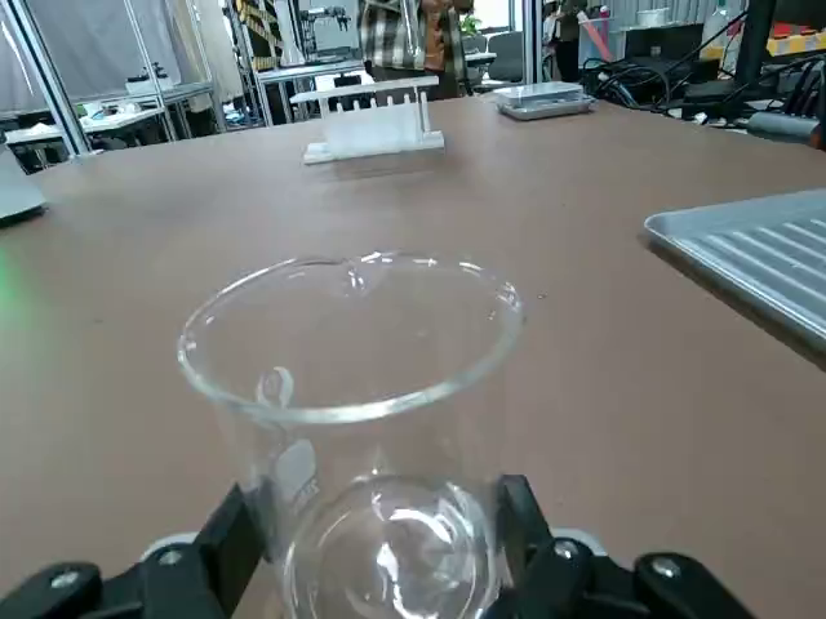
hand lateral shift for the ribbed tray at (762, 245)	Right by 24 cm.
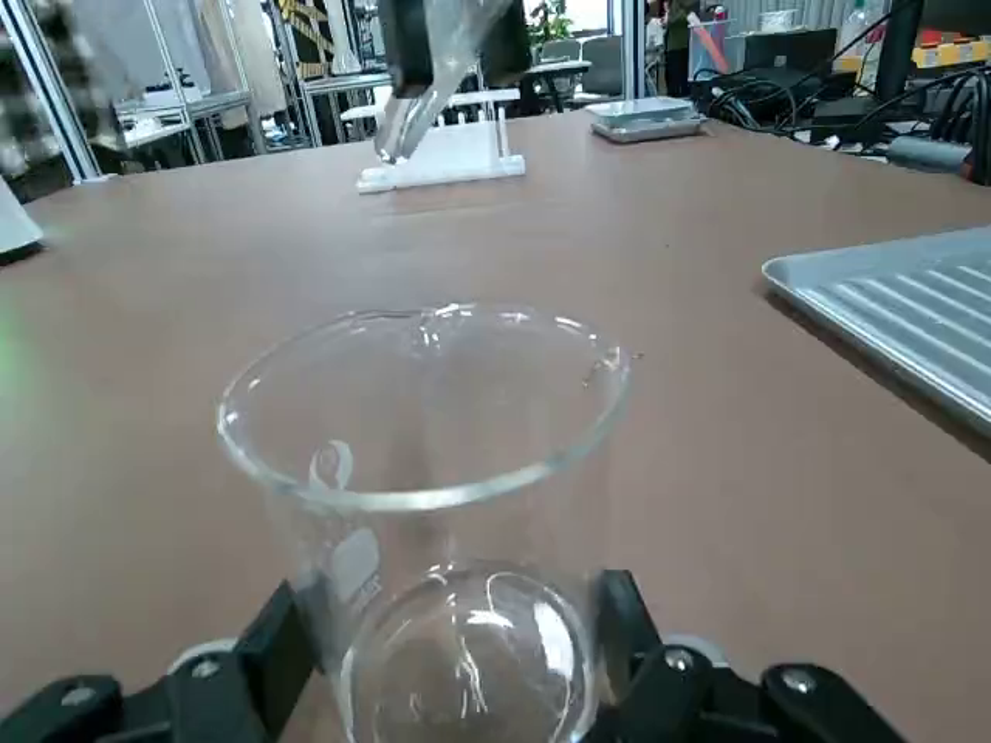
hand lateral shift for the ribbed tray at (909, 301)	Right by 24 cm.
